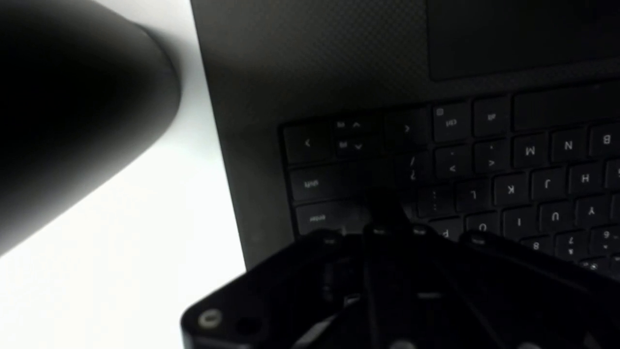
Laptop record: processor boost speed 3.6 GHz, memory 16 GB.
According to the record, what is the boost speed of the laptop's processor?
The processor's boost speed is 3.6 GHz.
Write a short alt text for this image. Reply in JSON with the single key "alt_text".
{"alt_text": "A gripper over the keys of a dark laptop on a bright white surface, seen upside down"}
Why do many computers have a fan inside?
The fan moves air through the computer to keep its parts from overheating.
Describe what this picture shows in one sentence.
A dark mechanical gripper reaches over an upside-down black laptop resting on a bright white surface, with a dark rounded object at the upper left.
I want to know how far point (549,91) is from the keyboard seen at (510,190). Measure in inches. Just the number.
1.9
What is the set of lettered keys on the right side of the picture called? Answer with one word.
Keyboard
